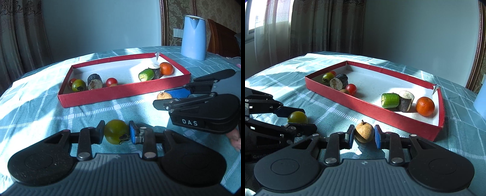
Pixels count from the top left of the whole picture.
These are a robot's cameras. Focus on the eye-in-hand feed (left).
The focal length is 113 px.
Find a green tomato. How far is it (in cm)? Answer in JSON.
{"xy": [115, 130], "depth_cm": 12.6}
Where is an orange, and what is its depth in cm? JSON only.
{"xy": [166, 68], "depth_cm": 28.7}
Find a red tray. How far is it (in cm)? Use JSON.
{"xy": [120, 92], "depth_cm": 22.3}
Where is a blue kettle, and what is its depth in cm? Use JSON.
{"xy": [193, 37], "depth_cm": 40.4}
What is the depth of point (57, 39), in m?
0.993
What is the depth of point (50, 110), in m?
0.214
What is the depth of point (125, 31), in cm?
98.2
